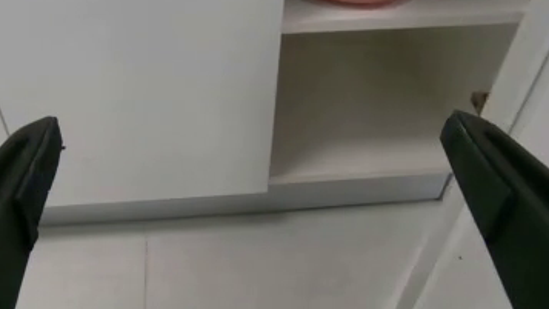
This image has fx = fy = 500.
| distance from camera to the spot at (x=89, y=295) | 776 mm |
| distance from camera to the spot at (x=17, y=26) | 578 mm |
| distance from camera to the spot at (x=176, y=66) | 646 mm |
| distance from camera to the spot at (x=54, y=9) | 572 mm |
